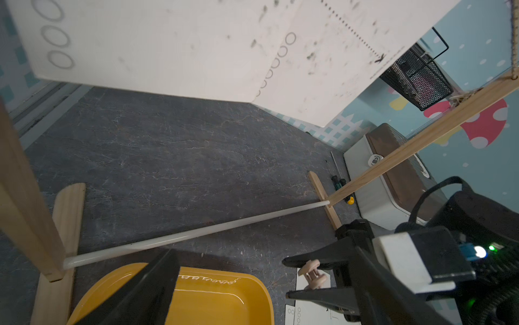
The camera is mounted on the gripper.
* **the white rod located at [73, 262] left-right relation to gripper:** left
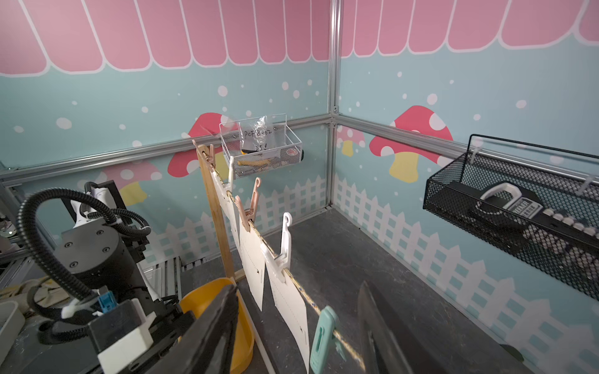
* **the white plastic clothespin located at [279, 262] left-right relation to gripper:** left
